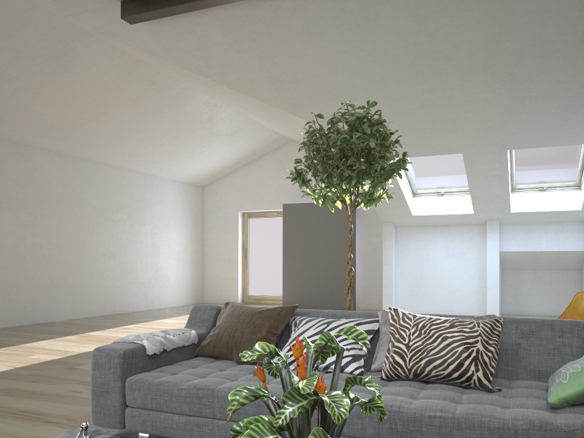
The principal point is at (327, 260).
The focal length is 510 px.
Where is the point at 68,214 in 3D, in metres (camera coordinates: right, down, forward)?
(-4.35, -0.78, 8.52)

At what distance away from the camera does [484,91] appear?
581cm

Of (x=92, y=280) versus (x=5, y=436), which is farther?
(x=92, y=280)

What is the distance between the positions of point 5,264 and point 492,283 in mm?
7704

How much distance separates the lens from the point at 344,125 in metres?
6.77

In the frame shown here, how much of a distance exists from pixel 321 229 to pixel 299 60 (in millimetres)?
5147

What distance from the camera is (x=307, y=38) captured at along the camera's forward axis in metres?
5.41

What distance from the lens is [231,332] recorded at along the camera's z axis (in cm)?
288

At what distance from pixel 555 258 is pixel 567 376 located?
7.46 meters

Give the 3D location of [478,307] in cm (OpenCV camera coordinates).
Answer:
(268, 82, 895)

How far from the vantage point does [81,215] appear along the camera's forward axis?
8.76 m

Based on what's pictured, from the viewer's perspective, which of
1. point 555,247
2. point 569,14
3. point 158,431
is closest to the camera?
point 158,431

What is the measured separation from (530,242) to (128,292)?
294 inches

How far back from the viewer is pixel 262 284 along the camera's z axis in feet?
38.5

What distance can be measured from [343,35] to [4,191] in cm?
554

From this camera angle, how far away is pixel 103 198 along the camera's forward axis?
922 cm

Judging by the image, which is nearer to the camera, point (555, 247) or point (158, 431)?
point (158, 431)

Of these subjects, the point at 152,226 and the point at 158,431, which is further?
the point at 152,226

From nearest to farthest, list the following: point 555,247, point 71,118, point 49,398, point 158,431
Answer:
point 158,431
point 49,398
point 71,118
point 555,247

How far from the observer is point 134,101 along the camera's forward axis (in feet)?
25.2

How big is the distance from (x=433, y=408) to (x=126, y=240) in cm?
895

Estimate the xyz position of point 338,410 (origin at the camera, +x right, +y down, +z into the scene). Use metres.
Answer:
(0.02, 0.32, 1.08)

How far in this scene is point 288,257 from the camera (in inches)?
429
